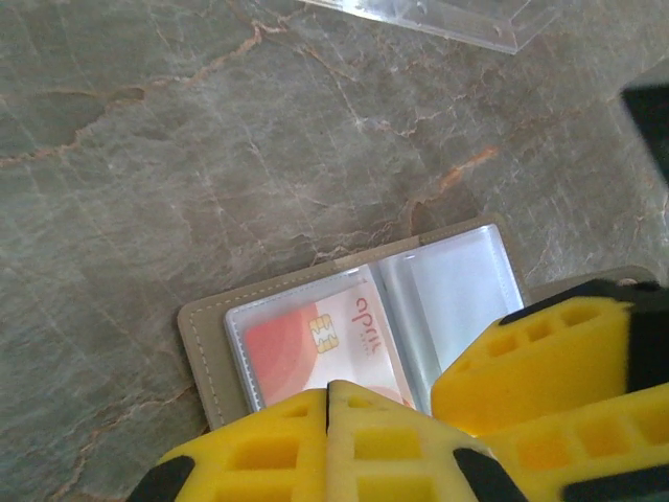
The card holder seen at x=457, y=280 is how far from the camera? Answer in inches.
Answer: 7.0 in
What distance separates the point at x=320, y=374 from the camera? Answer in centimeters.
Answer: 13.6 cm
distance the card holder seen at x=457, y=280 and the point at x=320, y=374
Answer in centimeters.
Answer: 7.6 cm
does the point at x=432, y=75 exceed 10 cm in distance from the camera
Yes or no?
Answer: yes
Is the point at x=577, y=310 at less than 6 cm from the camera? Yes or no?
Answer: no
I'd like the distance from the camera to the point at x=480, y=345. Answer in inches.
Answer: 5.4 in
